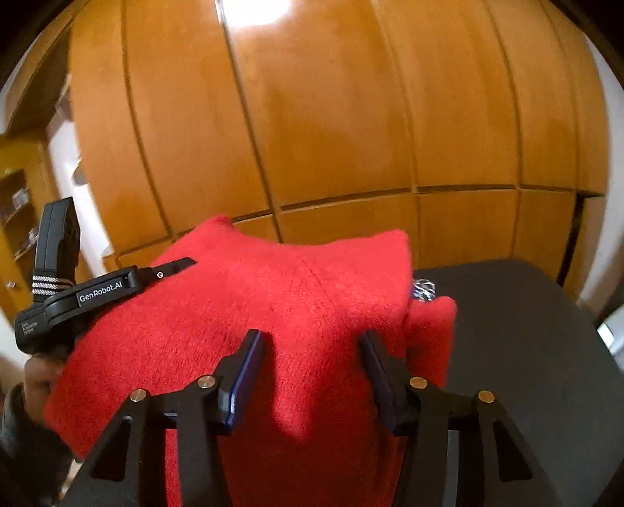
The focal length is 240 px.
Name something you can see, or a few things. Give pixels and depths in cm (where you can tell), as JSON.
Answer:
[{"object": "red sweater", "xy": [254, 296]}, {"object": "black table", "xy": [507, 332], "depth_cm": 32.8}]

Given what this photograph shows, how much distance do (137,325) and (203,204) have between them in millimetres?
576

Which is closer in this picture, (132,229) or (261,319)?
(261,319)

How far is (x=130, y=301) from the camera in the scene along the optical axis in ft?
0.407

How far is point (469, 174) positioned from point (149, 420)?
0.732m

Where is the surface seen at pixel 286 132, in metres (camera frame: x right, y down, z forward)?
(-0.059, -0.333, 0.497)

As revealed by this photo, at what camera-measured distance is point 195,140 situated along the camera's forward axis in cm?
50.3

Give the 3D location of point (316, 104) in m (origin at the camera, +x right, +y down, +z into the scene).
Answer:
(0.013, -0.390, 0.454)

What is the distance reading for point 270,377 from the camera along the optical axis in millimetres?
98

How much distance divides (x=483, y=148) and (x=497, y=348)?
1.680 feet

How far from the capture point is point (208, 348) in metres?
0.108

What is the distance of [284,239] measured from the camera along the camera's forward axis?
0.657 metres

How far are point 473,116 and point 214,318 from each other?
70.6cm

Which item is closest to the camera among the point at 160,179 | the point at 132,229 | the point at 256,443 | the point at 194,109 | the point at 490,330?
the point at 256,443

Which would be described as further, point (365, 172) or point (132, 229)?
point (132, 229)

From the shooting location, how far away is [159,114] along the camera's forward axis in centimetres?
45.2

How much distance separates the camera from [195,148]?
0.514 meters

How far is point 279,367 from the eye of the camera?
10.1 centimetres
